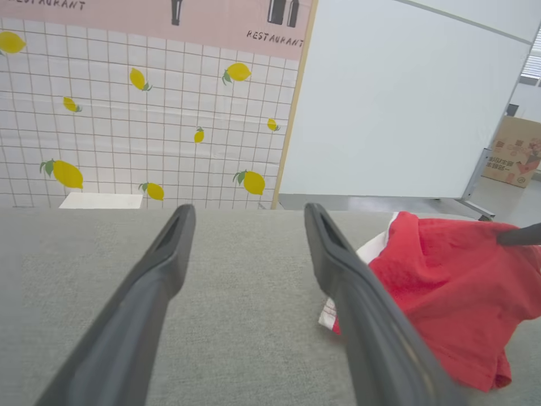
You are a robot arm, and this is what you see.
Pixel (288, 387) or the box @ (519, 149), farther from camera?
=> The box @ (519, 149), it's more distant.
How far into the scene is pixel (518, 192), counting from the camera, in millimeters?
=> Somewhere near 2271 mm.
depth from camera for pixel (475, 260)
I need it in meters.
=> Somewhere near 0.262 m.
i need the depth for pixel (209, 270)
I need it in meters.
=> The camera is 0.294 m from pixel (209, 270).
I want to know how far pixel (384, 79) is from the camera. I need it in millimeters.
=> Around 1072 mm.
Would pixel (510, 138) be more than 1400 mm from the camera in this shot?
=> Yes
